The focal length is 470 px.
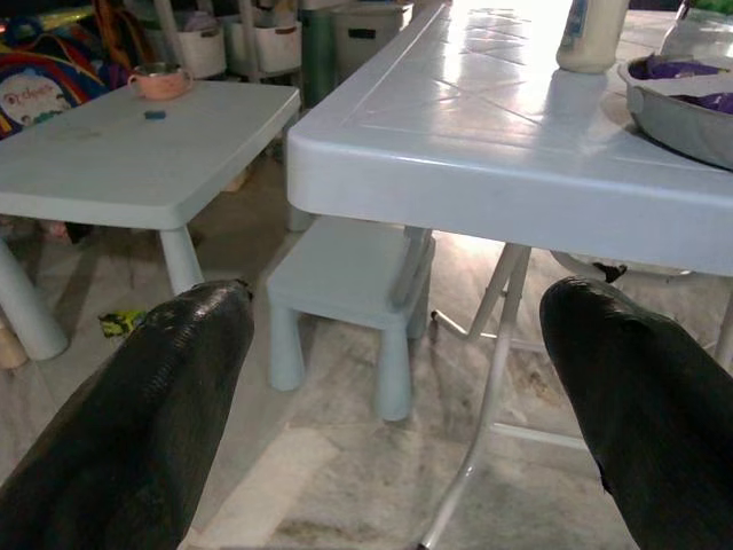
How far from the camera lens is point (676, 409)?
2.44 inches

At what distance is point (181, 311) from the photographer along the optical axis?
0.077m

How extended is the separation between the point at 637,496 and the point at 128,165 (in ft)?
3.154

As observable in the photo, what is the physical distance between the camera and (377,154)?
247 mm

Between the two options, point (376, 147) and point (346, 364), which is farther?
point (346, 364)

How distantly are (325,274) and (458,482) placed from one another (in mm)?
436

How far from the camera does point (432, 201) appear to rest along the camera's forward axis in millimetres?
249

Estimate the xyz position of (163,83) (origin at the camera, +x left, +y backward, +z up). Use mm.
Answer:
(519, -1144, 471)

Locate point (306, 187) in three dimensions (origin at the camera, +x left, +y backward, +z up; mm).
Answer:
(37, -262, 49)

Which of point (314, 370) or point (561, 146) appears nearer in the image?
point (561, 146)

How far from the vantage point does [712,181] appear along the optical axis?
0.760 ft

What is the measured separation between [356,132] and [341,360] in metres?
0.840

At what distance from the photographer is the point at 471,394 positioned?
100.2 centimetres

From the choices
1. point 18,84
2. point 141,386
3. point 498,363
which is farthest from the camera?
point 18,84

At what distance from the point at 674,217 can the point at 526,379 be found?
871mm

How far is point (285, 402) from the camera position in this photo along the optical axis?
96.9 centimetres

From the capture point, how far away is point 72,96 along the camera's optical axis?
1.215 meters

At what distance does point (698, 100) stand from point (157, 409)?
0.310 m

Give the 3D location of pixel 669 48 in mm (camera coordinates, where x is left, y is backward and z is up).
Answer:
(-243, -383, 185)

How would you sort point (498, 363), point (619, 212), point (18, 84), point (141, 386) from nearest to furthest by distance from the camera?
point (141, 386) → point (619, 212) → point (498, 363) → point (18, 84)

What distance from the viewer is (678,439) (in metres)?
0.061

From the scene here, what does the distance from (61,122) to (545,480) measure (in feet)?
4.061
